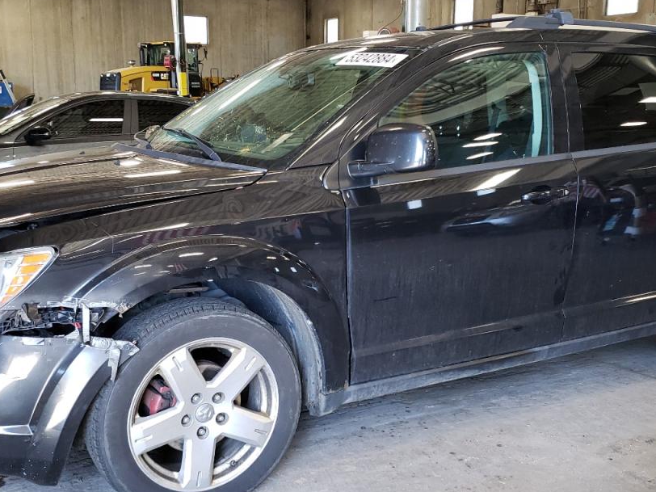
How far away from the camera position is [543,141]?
10.8 feet

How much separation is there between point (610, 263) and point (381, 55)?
54.7 inches

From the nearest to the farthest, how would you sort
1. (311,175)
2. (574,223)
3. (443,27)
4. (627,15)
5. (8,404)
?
1. (8,404)
2. (311,175)
3. (574,223)
4. (443,27)
5. (627,15)

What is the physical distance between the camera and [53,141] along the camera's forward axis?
755 centimetres

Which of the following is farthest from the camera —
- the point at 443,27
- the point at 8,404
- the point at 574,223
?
the point at 443,27

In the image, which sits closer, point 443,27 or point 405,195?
point 405,195

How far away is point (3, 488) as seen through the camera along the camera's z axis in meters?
2.88

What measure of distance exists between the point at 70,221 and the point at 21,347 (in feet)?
1.37

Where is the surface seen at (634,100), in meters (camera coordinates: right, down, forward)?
(1.41, -0.67, 3.57)

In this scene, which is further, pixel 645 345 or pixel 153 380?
pixel 645 345

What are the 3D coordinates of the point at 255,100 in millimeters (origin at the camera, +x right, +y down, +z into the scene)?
(-322, -647, 3496)

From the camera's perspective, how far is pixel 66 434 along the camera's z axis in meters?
2.41

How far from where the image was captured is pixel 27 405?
236 cm

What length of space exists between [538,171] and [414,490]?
140 cm

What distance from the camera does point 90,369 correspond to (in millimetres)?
2389

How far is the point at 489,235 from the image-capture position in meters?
3.11

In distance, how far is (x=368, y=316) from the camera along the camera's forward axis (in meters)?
2.92

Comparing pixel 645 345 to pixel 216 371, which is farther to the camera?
pixel 645 345

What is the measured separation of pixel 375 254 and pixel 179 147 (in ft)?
3.33

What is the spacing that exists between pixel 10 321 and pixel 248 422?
86cm

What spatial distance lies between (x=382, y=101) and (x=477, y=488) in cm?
152

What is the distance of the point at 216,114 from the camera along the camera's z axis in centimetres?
358

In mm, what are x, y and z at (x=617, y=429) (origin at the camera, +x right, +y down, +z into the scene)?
(1307, 827, 3410)
